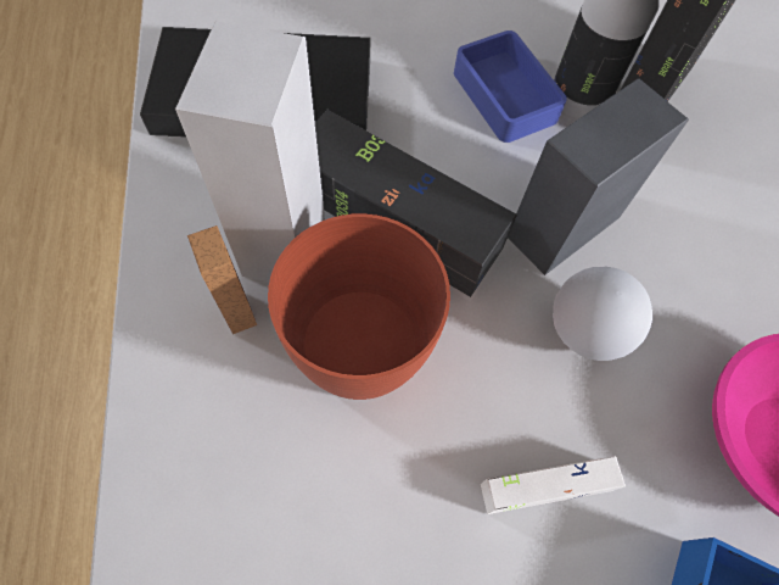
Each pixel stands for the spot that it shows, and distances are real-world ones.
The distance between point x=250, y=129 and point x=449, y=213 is 6.0 in.
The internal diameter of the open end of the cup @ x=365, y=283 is 3.5 in.
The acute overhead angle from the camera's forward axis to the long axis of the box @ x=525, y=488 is 75°.
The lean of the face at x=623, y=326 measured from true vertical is 52°.
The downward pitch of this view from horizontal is 65°.
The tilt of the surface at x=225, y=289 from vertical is 0°.
